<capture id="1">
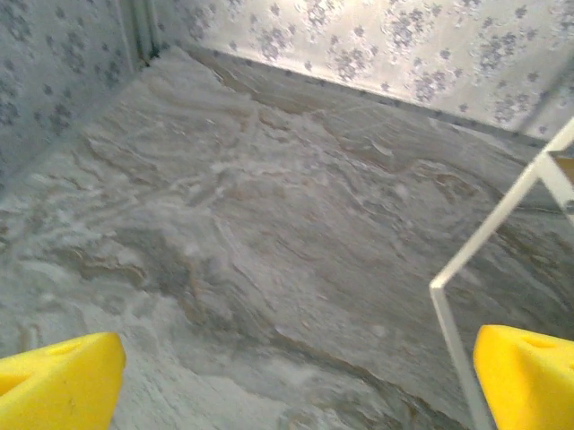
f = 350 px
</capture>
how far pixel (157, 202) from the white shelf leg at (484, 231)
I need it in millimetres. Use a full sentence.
The distance from pixel (157, 202) to the white shelf leg at (484, 231) is 288 millimeters.
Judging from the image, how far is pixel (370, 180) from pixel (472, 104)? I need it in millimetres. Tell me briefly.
Pixel (370, 180) and pixel (472, 104) sit about 223 millimeters from each other.
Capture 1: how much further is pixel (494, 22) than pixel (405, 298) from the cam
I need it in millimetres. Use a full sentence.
The depth of pixel (494, 22) exceeds that of pixel (405, 298) by 106 millimeters.
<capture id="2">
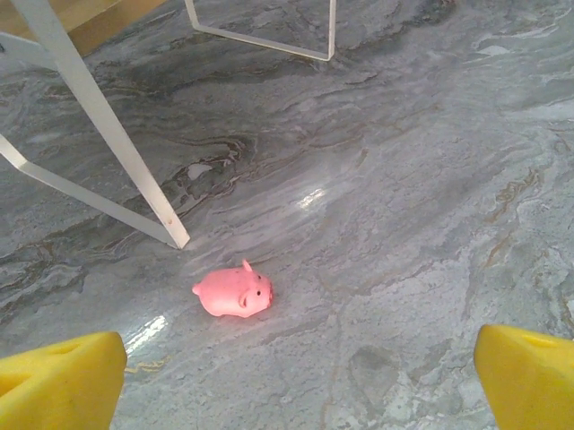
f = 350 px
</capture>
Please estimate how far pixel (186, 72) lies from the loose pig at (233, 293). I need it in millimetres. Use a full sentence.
The real-world distance between pixel (186, 72) and the loose pig at (233, 293) is approximately 307 millimeters.
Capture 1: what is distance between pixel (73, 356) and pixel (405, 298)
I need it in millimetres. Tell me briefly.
The estimated distance from pixel (405, 298) to pixel (73, 356) is 286 millimeters.
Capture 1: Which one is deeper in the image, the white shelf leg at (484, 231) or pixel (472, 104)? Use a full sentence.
Of the pair pixel (472, 104) and the white shelf leg at (484, 231), the one farther out is pixel (472, 104).
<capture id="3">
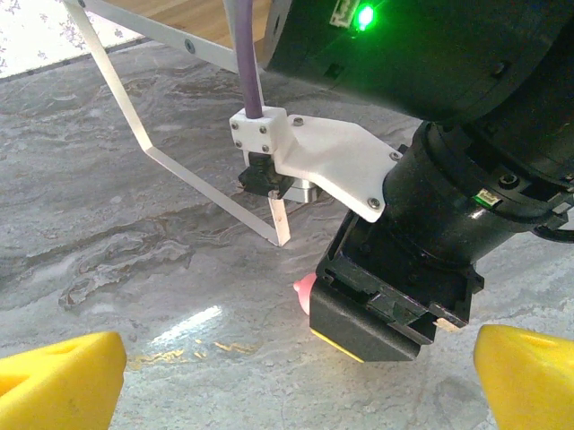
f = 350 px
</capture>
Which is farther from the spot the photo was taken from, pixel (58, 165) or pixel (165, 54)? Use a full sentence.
Comparing pixel (58, 165) with pixel (165, 54), the object at greater depth is pixel (165, 54).
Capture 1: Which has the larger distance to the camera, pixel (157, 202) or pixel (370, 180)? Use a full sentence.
From the camera's viewpoint, the farther of pixel (157, 202) and pixel (370, 180) is pixel (370, 180).
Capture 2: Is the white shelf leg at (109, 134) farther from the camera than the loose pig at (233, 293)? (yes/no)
No
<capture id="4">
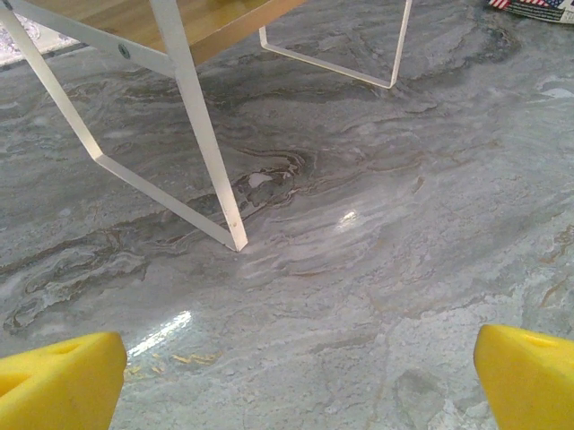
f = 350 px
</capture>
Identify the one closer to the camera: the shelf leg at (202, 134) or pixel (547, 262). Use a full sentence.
Looking at the shelf leg at (202, 134) and pixel (547, 262), what sits nearer the lens is the shelf leg at (202, 134).
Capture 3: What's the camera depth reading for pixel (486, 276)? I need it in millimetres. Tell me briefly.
The picture puts pixel (486, 276) at a depth of 259 millimeters.
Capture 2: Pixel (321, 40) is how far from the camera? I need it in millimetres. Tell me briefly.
From the lens, pixel (321, 40) is about 439 millimeters away.
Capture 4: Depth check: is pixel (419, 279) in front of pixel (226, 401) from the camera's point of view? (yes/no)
No
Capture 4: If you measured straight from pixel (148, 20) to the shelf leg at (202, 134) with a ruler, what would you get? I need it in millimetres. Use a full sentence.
Measured point to point, pixel (148, 20) and the shelf leg at (202, 134) are 67 millimeters apart.
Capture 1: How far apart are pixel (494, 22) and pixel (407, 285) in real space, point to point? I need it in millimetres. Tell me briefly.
Straight-line distance, pixel (494, 22) to pixel (407, 285): 343 millimeters.
